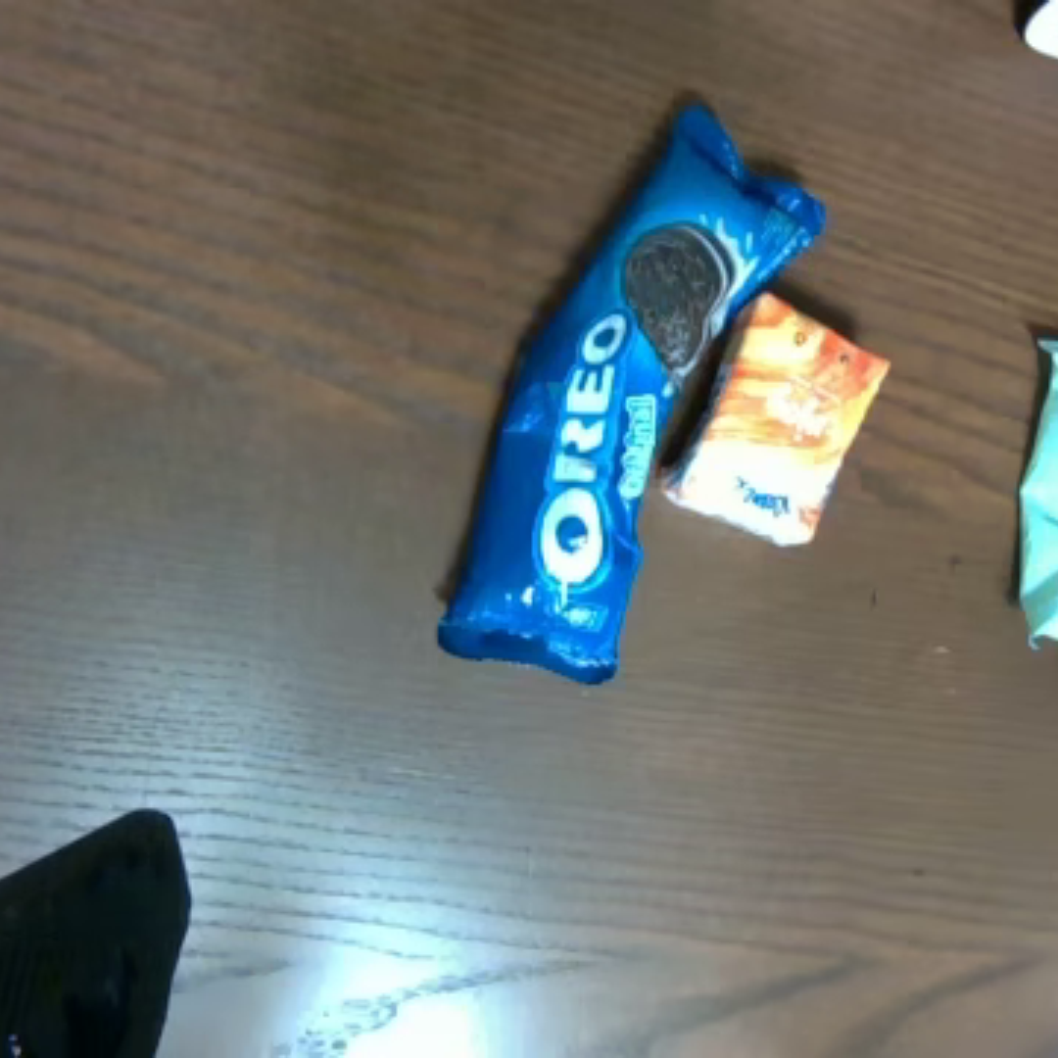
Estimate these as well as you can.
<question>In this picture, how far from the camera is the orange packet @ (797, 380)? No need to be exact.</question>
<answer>Depth: 31 cm.</answer>
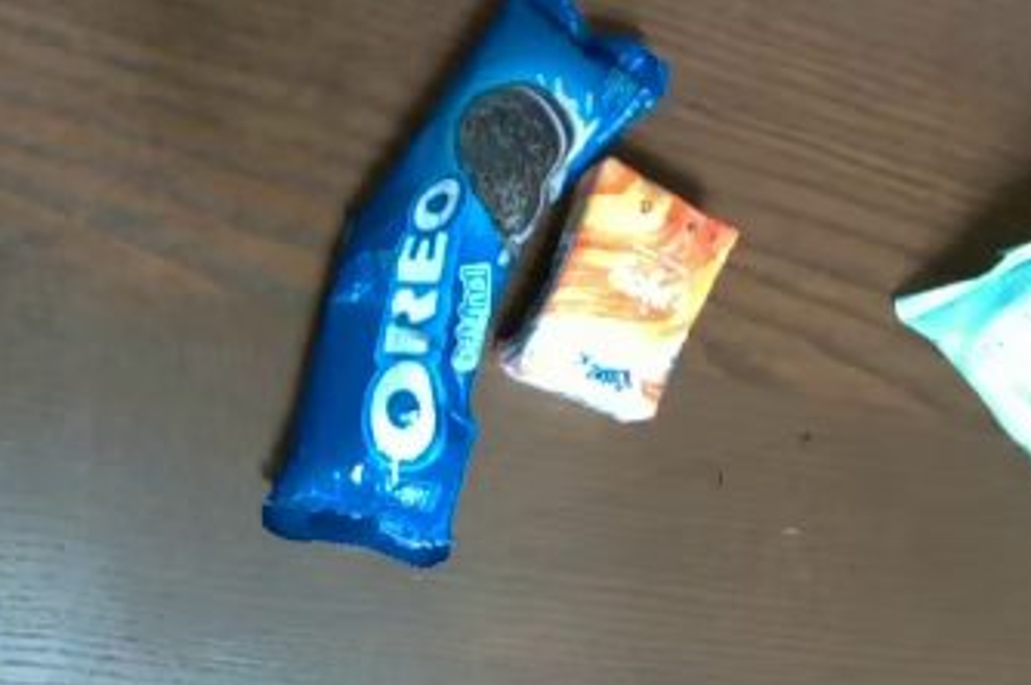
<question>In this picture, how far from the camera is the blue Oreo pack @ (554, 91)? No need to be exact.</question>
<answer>Depth: 31 cm.</answer>
